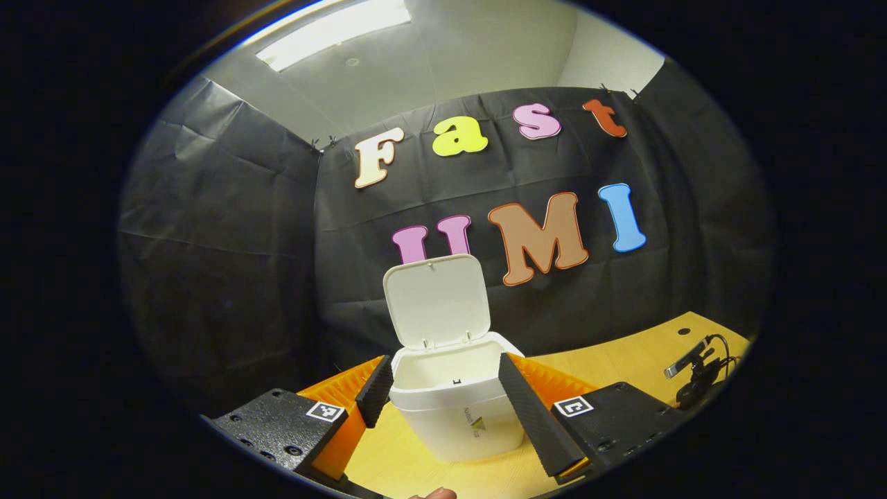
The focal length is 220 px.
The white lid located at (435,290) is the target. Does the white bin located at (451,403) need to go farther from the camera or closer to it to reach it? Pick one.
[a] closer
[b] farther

[b] farther

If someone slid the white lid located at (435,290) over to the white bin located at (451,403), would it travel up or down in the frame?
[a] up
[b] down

[b] down

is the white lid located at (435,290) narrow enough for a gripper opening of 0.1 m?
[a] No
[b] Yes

[a] No

